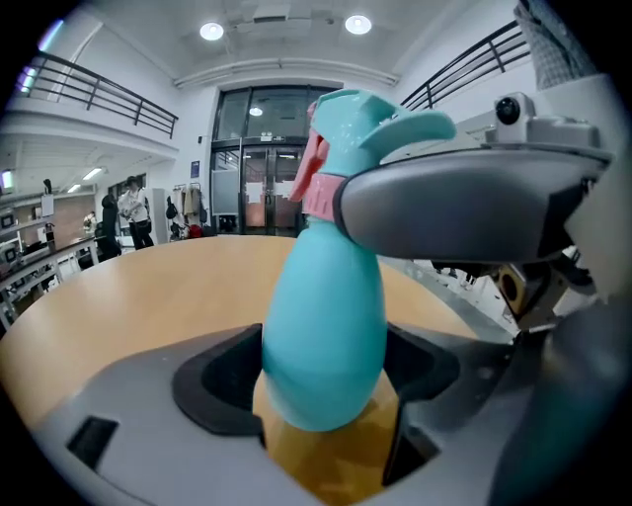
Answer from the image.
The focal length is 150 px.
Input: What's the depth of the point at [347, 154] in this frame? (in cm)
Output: Around 5.6 centimetres.
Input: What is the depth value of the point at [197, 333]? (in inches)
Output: Around 5.2 inches.
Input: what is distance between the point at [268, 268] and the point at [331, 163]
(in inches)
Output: Around 12.0 inches.
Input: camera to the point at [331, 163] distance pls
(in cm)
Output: Around 6.1 centimetres.
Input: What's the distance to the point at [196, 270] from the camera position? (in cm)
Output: Around 28.2 centimetres.
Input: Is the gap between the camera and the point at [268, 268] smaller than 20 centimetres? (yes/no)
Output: No.
